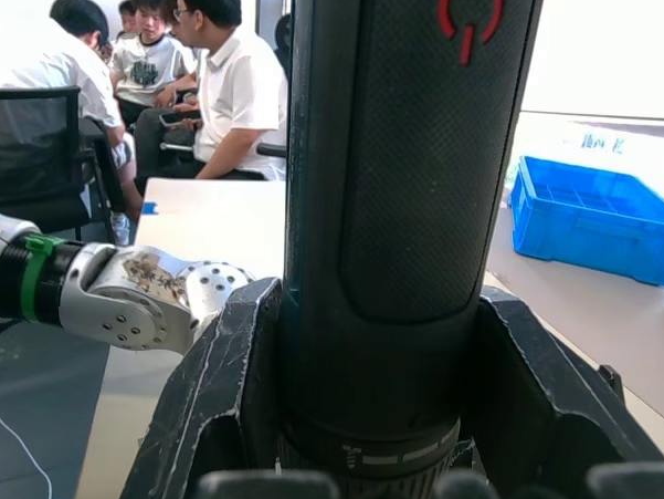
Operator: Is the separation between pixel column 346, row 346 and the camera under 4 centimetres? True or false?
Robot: false
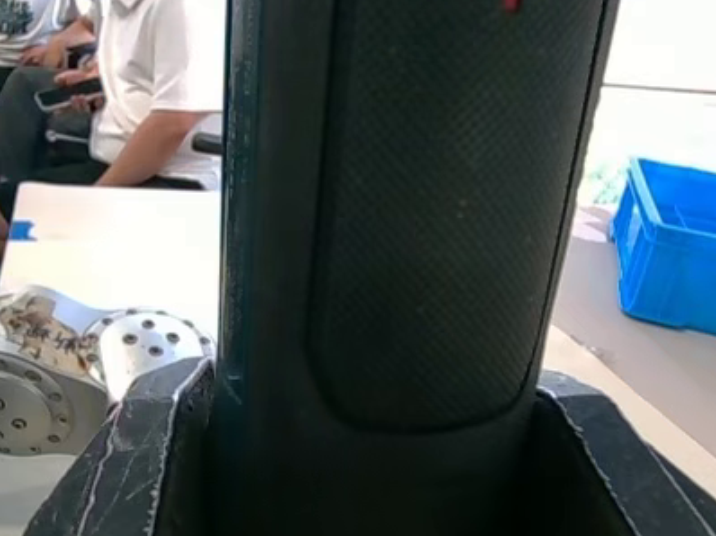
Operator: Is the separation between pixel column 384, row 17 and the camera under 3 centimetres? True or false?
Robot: false
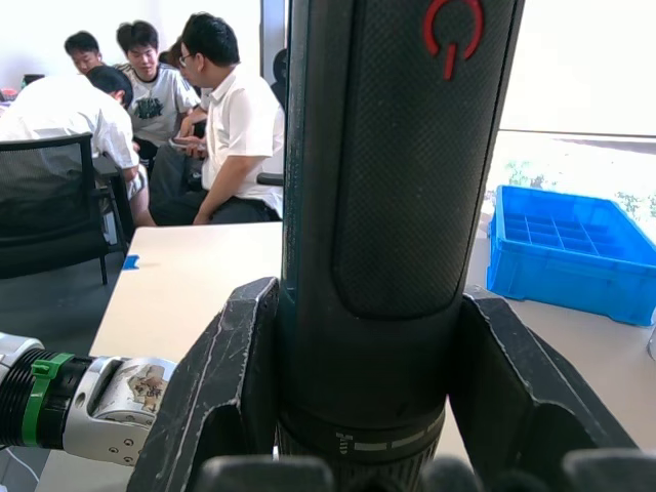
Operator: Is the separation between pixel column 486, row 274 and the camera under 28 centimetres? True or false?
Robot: false
